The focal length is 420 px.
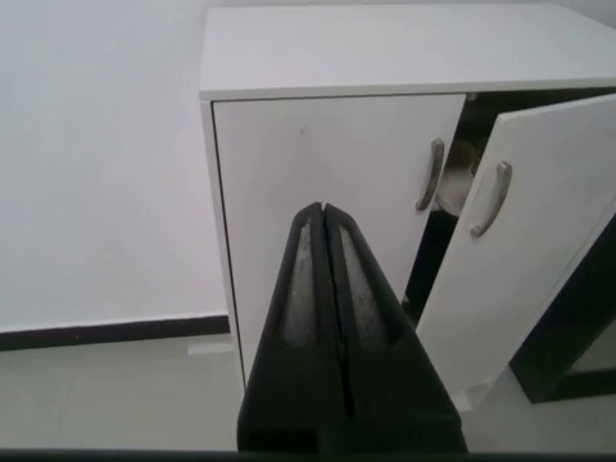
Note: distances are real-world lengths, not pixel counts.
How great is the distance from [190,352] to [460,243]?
2.288ft

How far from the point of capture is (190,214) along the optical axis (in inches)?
29.89

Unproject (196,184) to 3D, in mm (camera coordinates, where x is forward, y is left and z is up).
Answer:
(717, 192, 80)

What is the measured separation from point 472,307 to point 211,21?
1.680 ft

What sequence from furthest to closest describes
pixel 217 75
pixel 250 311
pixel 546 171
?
pixel 250 311 > pixel 546 171 > pixel 217 75

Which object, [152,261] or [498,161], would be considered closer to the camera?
[498,161]

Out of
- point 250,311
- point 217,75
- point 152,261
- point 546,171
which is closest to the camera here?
point 217,75

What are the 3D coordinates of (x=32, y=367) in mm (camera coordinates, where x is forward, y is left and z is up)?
(905, 617, -306)

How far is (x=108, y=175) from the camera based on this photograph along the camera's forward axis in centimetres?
67.9

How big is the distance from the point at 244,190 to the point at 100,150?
37.0cm

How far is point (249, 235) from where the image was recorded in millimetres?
449

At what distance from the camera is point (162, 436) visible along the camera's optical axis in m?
0.830

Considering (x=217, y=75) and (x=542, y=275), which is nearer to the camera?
(x=217, y=75)

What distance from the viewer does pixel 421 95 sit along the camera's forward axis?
0.382 metres

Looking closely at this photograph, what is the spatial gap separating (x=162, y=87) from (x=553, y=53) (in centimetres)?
49.1

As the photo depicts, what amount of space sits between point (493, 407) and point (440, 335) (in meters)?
0.424

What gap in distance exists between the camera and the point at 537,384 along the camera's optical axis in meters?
0.896

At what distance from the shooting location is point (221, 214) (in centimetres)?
41.7

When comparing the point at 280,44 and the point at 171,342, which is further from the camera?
the point at 171,342

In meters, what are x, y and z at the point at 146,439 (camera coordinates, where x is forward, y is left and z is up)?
(0.821, 0.324, -0.419)

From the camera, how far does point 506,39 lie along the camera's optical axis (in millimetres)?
475

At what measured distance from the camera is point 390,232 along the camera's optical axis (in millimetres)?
494

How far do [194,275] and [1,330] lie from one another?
457mm
